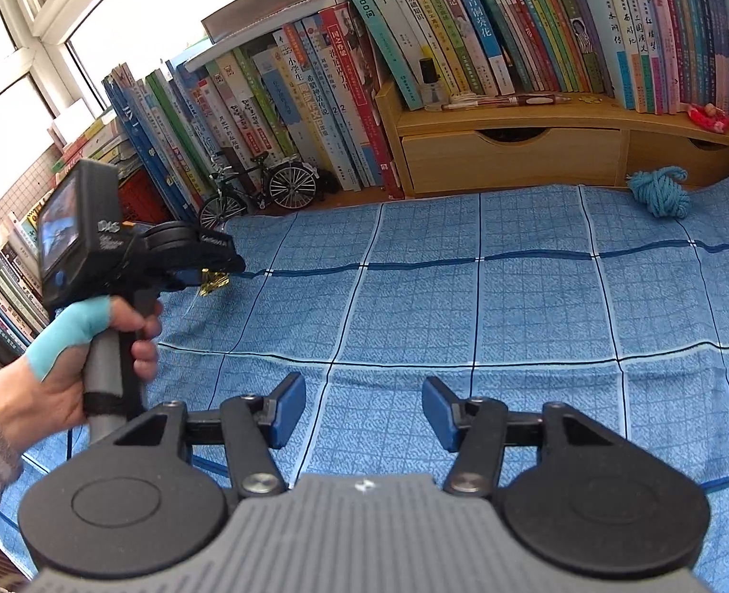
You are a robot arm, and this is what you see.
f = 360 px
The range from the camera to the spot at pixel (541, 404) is 20.6 centimeters.
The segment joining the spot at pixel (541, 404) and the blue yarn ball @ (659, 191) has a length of 24.9 centimeters.
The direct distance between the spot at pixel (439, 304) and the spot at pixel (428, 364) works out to 5.4 centimeters.
